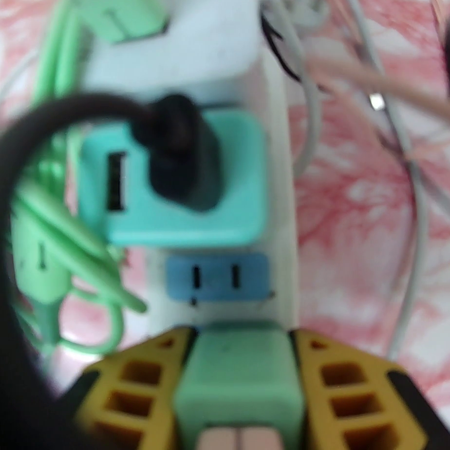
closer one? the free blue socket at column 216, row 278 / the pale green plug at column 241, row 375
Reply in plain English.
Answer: Of the free blue socket at column 216, row 278 and the pale green plug at column 241, row 375, the camera is closer to the pale green plug.
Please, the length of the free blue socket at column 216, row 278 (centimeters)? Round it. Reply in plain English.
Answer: Judging from the image, the free blue socket at column 216, row 278 is about 3 centimeters long.
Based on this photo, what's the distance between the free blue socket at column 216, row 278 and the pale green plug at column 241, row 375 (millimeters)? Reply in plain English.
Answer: The segment joining the free blue socket at column 216, row 278 and the pale green plug at column 241, row 375 has a length of 33 millimeters.
